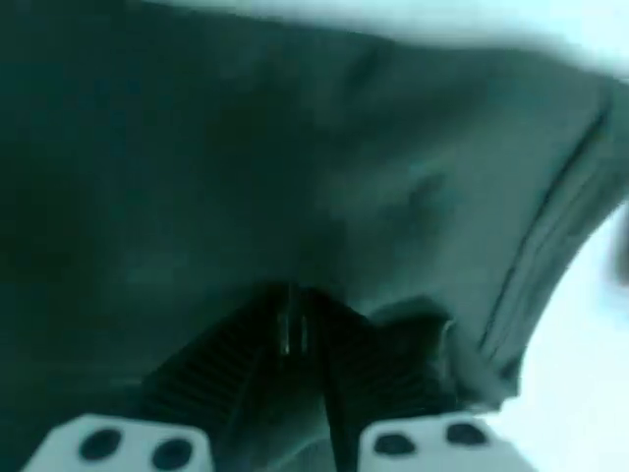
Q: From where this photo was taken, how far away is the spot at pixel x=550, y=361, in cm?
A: 15.3
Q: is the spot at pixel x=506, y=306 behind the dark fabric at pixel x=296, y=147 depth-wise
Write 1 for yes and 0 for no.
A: 1
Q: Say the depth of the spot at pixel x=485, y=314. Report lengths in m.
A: 0.145
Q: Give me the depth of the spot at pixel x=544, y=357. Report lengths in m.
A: 0.153
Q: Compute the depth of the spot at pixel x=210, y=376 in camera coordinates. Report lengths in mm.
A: 94
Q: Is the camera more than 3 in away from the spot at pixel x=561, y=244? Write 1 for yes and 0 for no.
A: 1
